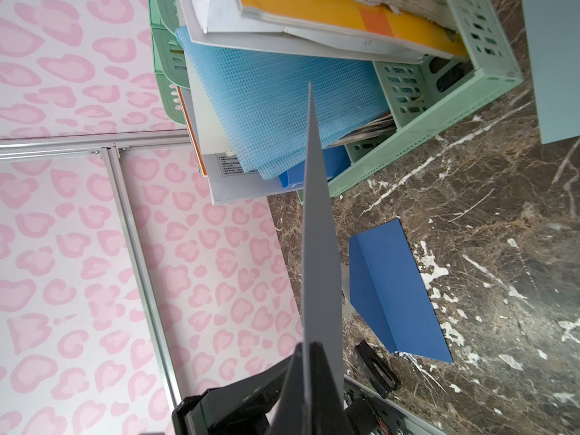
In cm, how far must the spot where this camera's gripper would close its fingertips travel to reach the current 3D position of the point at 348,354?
59.0

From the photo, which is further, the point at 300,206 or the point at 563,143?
the point at 300,206

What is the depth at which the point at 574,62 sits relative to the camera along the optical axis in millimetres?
191

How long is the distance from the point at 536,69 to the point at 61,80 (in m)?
0.710

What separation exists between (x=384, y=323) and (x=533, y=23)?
43.5cm

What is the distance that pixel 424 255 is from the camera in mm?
357

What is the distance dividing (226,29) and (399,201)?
1.020ft

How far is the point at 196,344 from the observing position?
0.722 meters

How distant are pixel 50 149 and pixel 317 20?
2.445ft

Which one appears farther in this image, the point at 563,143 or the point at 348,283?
the point at 348,283

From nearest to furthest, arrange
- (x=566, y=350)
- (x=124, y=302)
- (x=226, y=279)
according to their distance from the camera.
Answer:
1. (x=566, y=350)
2. (x=124, y=302)
3. (x=226, y=279)

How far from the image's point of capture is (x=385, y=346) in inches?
17.62

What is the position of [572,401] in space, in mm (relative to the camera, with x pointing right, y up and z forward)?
(306, -186, 240)

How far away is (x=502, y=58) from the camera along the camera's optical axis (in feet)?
0.690

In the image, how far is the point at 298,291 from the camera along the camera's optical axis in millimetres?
781

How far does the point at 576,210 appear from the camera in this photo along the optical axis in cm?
21.0

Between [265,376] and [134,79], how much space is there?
583mm

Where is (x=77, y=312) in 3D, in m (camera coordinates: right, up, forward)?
(-0.509, -0.214, 0.623)

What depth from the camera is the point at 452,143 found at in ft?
0.953

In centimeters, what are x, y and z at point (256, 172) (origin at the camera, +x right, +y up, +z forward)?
(-4.7, 6.0, 35.5)

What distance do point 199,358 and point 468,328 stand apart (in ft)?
2.247

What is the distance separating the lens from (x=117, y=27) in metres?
0.409

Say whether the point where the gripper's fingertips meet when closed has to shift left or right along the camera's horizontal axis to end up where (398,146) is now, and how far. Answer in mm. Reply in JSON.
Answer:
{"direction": "right", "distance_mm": 131}

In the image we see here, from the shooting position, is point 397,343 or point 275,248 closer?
point 397,343

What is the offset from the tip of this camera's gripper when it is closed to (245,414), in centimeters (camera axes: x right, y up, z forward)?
(-3.8, -8.0, 8.2)

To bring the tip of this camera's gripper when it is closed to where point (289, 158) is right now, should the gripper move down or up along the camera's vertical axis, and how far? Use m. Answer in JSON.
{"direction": "up", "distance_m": 0.105}

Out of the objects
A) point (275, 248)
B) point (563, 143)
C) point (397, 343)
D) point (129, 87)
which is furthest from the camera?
point (275, 248)
